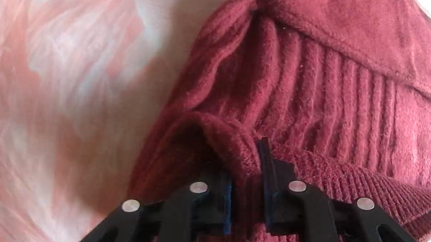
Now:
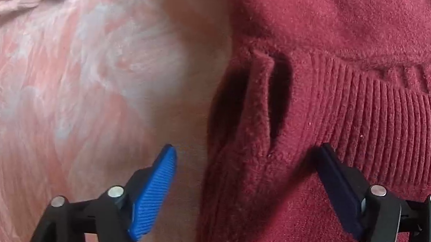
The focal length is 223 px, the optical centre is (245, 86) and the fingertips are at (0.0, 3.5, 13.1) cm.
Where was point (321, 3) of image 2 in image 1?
out of view
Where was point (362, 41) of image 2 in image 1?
[339, 28]
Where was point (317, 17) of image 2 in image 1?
out of view
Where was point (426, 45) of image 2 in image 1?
[384, 59]
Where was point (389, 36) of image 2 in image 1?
[359, 37]
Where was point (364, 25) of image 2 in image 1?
[344, 19]
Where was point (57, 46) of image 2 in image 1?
out of view
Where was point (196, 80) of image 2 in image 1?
out of view
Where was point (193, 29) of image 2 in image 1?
out of view
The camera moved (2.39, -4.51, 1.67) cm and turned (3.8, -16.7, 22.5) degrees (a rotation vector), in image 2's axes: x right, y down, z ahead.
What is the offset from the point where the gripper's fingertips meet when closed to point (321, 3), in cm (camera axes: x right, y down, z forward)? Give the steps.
Match in image 1: out of view, so can't triangulate
Estimated depth ≈ 14.6 cm
Right of the camera ≈ 5.5 cm
Down from the camera ≈ -6.0 cm
Offset = (right, down, depth) − fingertips = (5.5, -6.0, 14.6) − (0.0, 3.5, 13.1) = (5.5, -9.5, 1.5) cm
Between the fingers? no
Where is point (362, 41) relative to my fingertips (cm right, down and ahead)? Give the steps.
Match in image 1: (339, 28)
Lens distortion: too large to triangulate
Estimated depth ≈ 13.6 cm
Right of the camera ≈ 8.0 cm
Down from the camera ≈ -3.1 cm
Offset = (right, down, depth) − fingertips = (8.0, -3.1, 13.6) − (0.0, 3.5, 13.1) = (8.0, -6.6, 0.5) cm
Between the fingers? no
